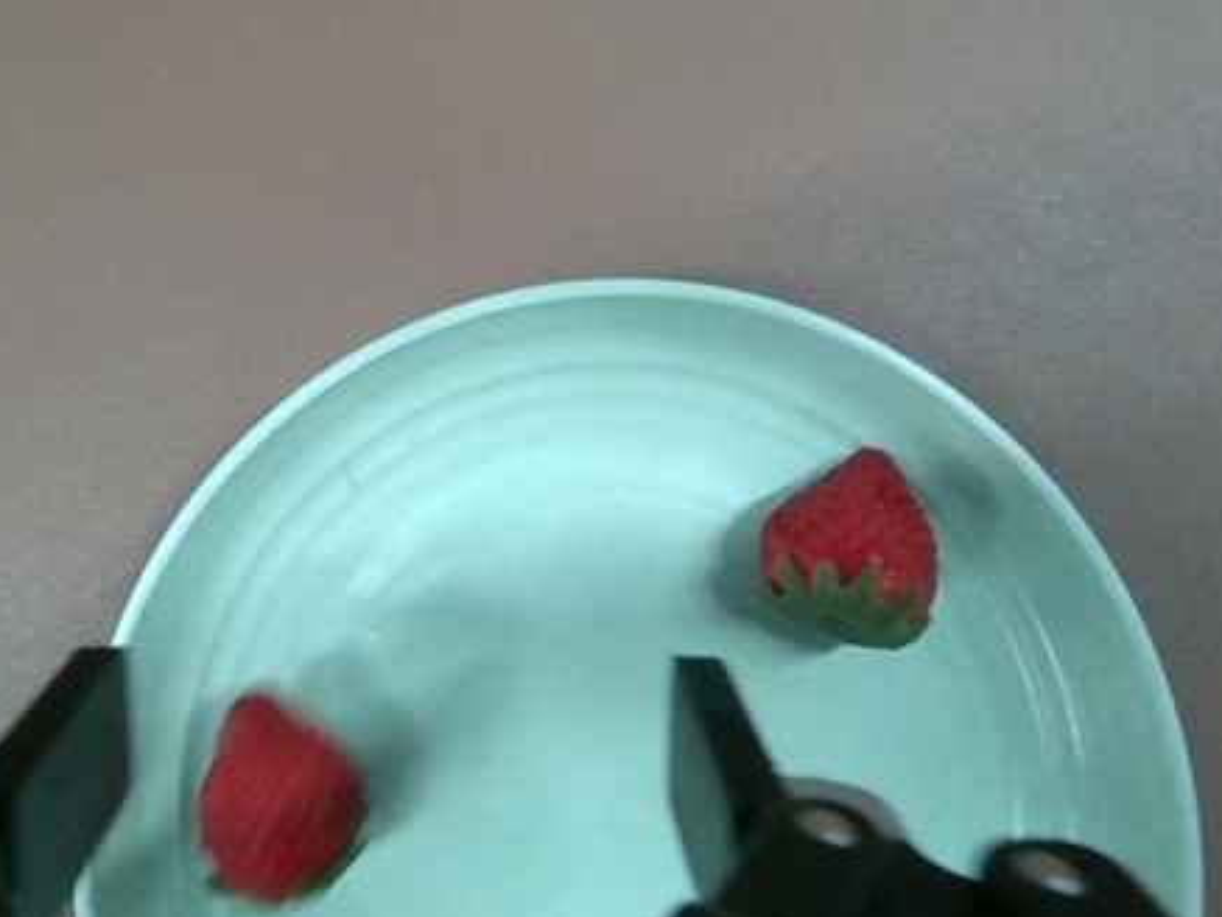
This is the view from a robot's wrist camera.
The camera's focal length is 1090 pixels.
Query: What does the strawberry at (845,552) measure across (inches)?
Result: Somewhere near 1.2 inches.
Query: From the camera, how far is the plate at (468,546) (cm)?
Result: The camera is 21.8 centimetres from the plate at (468,546).
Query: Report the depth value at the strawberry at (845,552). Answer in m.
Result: It's 0.193 metres away.
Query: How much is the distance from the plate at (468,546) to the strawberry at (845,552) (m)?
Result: About 0.072 metres apart.
